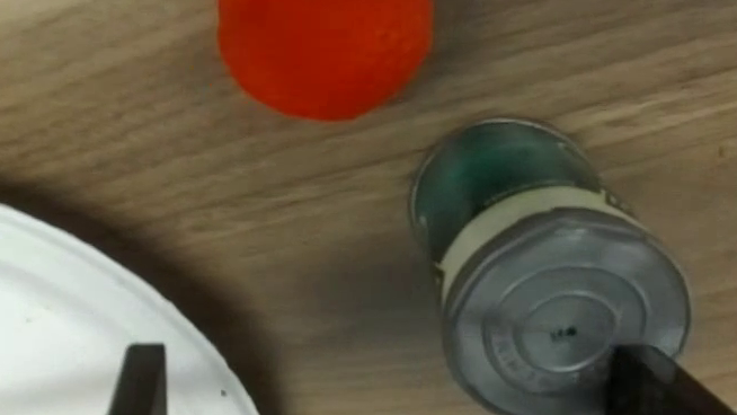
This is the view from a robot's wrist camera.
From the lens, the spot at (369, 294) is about 0.23 metres away.
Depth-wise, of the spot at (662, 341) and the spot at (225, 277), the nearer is the spot at (662, 341).
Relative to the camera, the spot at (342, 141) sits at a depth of 0.21 metres.
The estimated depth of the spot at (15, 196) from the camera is 0.21 metres.
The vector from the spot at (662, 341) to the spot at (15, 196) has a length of 0.16 metres.
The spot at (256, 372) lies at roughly 0.24 metres from the camera.
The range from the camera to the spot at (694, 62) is 0.21 metres.
